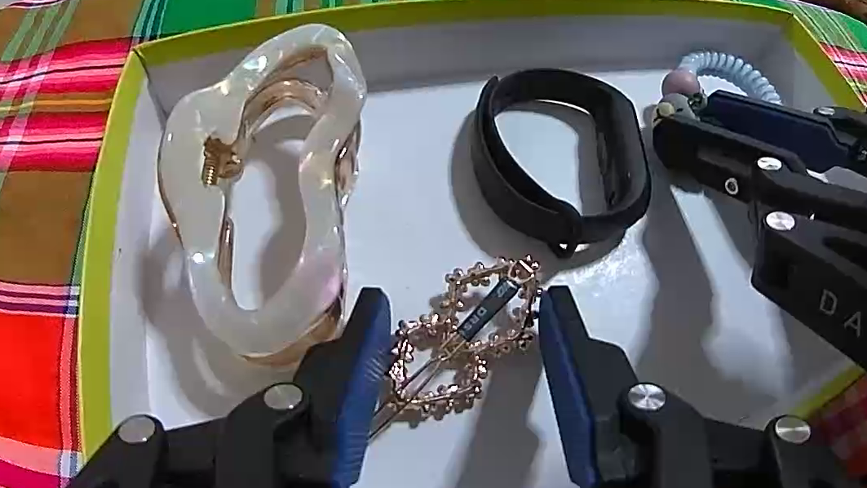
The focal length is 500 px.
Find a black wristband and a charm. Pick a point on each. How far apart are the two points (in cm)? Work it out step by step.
Black wristband: at (516, 197), depth ≈ 13.7 cm
Charm: at (448, 334), depth ≈ 12.5 cm
Offset in the image plane ≈ 3.9 cm
Depth offset = 13.7 − 12.5 = 1.2 cm
Total distance = √(offset in the image plane² + depth offset²) = √(3.9² + 1.2²) = 4.1 cm
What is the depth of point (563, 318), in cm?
10.5
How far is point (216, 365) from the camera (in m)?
0.115
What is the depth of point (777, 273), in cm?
9.4
